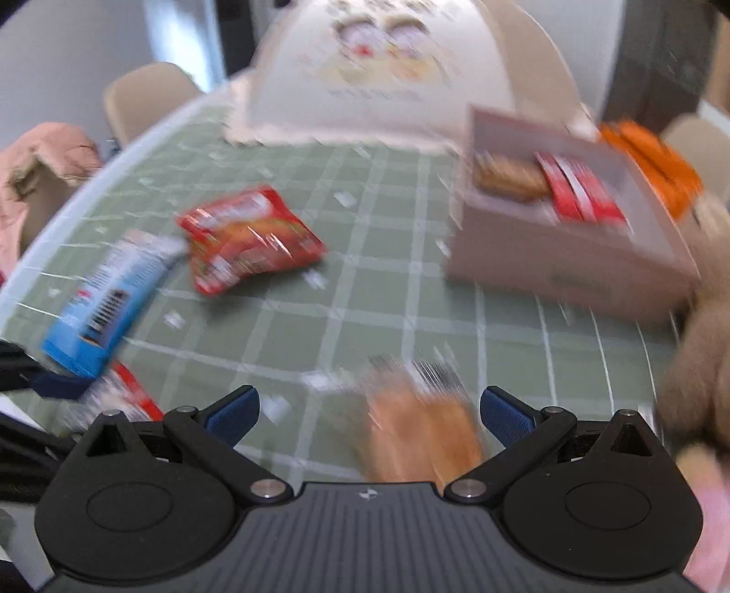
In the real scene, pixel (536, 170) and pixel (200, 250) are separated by 31.6 centimeters, point to point.
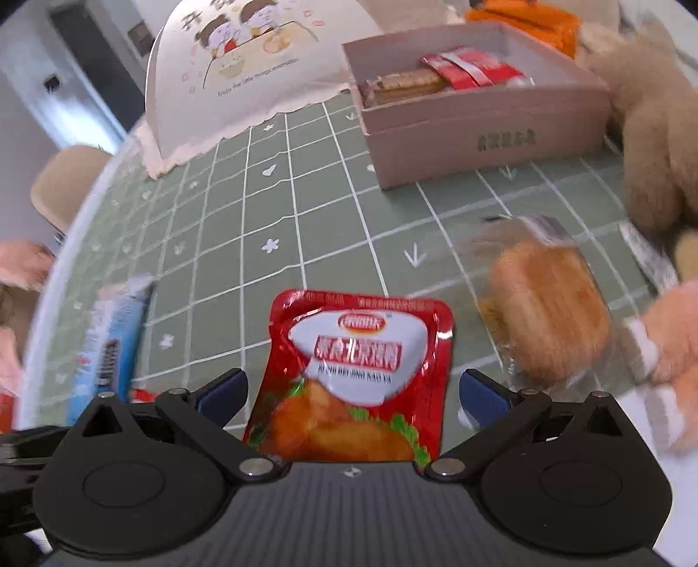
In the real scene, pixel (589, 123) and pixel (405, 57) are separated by 21.4 centimeters, point to point.
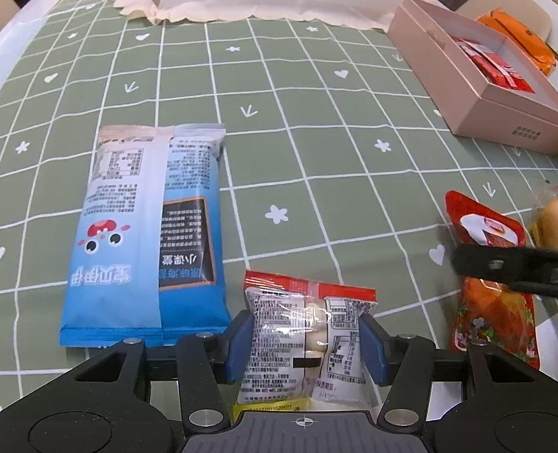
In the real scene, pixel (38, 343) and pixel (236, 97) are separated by 22.8 centimeters, point to point.
